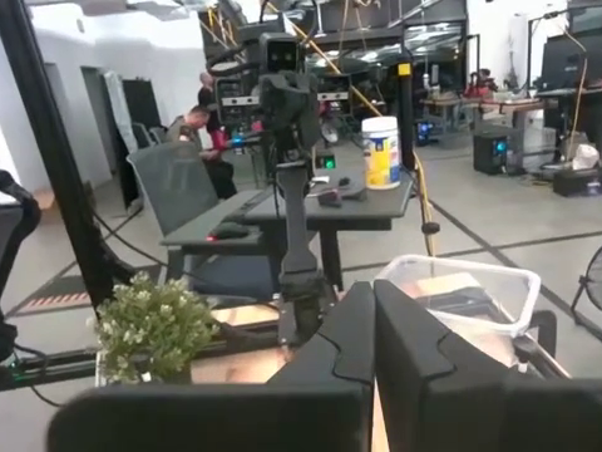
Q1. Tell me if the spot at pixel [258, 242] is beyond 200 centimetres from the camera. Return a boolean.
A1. false

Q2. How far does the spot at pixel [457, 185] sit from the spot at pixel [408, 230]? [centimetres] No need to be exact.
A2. about 160 centimetres

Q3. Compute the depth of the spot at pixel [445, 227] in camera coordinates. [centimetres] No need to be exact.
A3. about 348 centimetres

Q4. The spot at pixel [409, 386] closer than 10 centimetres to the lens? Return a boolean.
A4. true

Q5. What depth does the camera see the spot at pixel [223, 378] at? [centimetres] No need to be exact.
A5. about 74 centimetres

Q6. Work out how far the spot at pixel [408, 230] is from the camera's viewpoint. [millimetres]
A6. about 3461 millimetres

